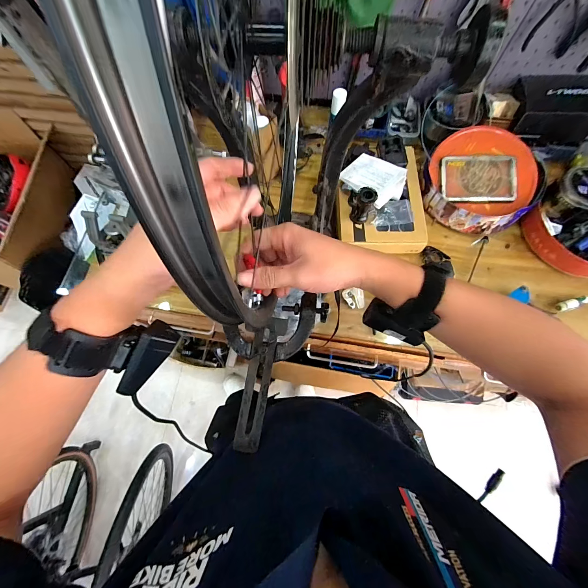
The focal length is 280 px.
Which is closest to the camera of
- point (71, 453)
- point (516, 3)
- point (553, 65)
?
point (516, 3)

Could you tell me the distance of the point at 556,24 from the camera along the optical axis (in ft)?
2.127

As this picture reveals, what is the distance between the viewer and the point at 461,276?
0.747 meters

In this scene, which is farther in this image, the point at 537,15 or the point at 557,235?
the point at 557,235

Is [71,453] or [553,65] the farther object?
[71,453]

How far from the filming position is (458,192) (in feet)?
2.455

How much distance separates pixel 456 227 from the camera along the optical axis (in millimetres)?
761

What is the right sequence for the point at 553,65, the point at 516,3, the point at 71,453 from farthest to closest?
1. the point at 71,453
2. the point at 553,65
3. the point at 516,3

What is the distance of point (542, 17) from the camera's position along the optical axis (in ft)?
2.102

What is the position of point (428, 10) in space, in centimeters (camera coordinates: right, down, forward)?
(32.1, -67.7, 66.2)

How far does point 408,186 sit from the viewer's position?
2.497 ft

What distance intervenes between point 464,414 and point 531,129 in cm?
109.4

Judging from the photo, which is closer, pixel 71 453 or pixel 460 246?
pixel 460 246

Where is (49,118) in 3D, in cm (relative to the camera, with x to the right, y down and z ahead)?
(-119.5, -86.0, 135.5)

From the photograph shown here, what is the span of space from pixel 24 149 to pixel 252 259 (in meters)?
1.806

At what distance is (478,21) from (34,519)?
158.0cm

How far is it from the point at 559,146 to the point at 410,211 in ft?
1.652

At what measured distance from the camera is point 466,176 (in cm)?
74.7

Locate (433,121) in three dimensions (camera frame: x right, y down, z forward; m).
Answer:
(0.418, -0.517, 0.831)

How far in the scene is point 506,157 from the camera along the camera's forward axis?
0.722m

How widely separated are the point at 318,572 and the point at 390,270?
23.4 centimetres

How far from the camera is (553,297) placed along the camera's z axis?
76.5 centimetres

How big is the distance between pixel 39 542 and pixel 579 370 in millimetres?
1491
